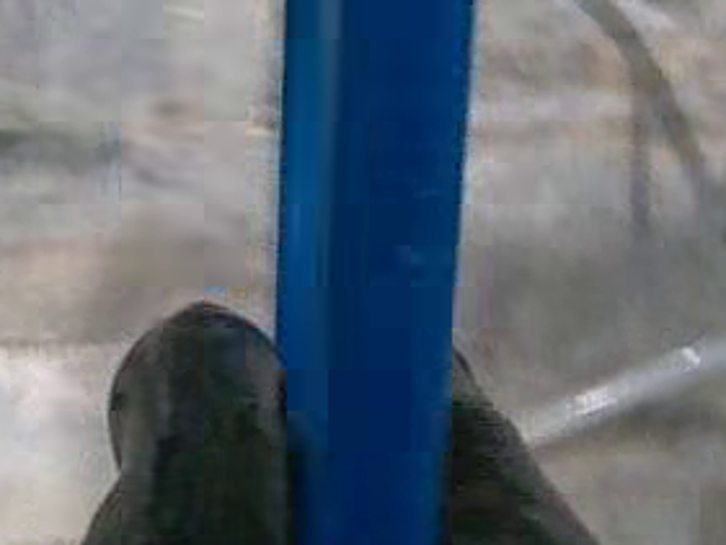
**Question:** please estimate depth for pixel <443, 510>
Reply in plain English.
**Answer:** Depth: 6.6 centimetres.

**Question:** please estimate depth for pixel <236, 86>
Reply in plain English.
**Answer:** Depth: 80.1 centimetres.

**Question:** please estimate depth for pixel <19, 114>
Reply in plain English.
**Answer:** Depth: 73.2 centimetres.

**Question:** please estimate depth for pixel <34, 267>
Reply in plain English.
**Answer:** Depth: 73.7 centimetres.

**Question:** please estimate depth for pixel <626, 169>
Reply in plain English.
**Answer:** Depth: 94.3 centimetres.

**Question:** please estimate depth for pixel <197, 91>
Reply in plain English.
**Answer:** Depth: 78.8 centimetres.

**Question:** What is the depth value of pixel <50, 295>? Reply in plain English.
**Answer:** 74.2 centimetres from the camera.

